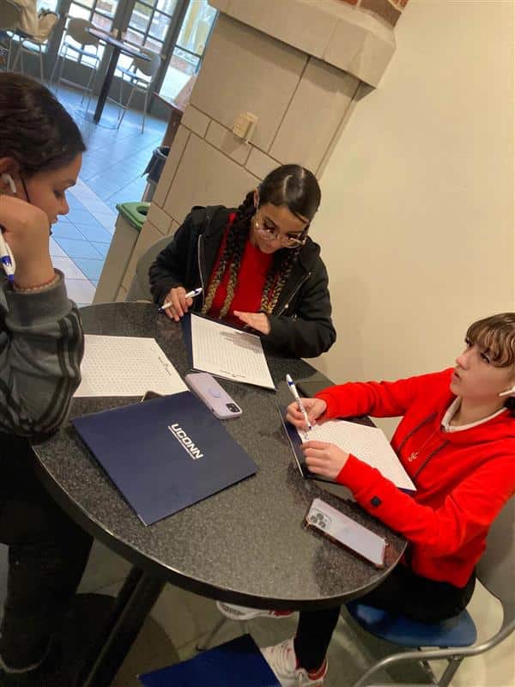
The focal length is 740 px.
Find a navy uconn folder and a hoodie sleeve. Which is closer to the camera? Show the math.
Navy uconn folder: at (165, 453), depth ≈ 127.4 cm
Hoodie sleeve: at (373, 398), depth ≈ 168.8 cm
Comparison: 127.4 < 168.8
Closer: navy uconn folder
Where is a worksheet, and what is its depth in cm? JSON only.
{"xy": [362, 447], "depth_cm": 153.4}
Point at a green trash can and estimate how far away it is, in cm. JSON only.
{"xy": [120, 251], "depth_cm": 277.1}
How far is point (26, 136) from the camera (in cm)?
115.3
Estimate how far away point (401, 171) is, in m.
2.030
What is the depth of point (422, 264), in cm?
199.4
